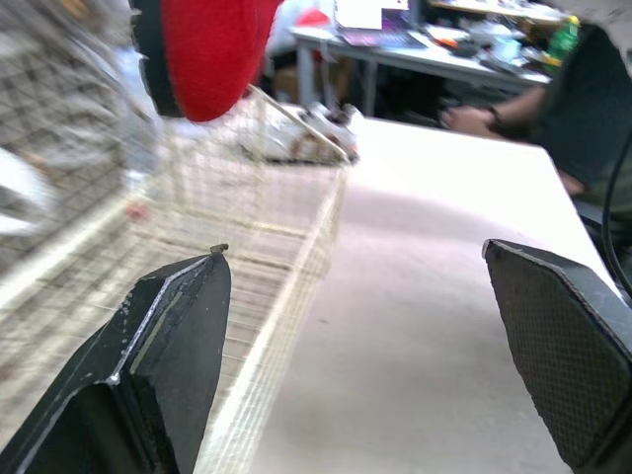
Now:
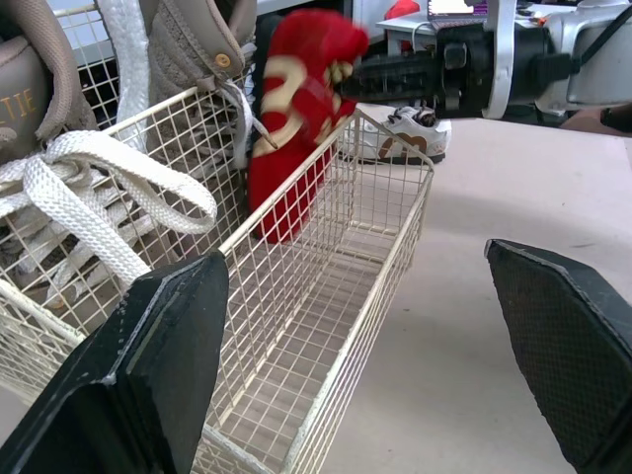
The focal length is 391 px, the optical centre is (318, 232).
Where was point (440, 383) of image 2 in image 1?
[363, 405]
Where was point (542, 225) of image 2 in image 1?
[456, 226]
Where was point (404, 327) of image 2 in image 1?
[320, 342]
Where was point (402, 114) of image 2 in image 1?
[313, 110]
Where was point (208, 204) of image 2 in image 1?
[32, 188]
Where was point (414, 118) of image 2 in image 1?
[326, 116]
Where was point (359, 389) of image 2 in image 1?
[270, 423]
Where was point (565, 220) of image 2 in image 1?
[476, 221]
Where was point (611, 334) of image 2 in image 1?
on the gripper
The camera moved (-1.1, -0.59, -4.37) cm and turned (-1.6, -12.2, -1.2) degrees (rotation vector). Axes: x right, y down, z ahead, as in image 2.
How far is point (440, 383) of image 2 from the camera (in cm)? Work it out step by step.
Same point in image 1: (363, 405)
Lens distortion: small
Corrected for the turn = (363, 405) rotated by (1.6, 12.2, 1.2) degrees = (446, 402)
Shift in y = 402 − 383 = 19 px
Pixels from centre = 402 − 232 = 170 px
Depth = (focal length × move down − pixels from centre × move ahead) / shift = (391 × (-0.59) − 170 × (-4.37)) / 19 = (-230.69 − (-742.9)) / 19 = 512.21 / 19 = 27.0 cm
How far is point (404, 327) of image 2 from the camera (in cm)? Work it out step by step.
Same point in image 1: (320, 342)
Lens distortion: small
Corrected for the turn = (320, 342) rotated by (1.6, 12.2, 1.2) degrees = (402, 334)
Shift in y = 334 − 327 = 7 px, too small to triangulate
Depth ≈ 31.2 cm
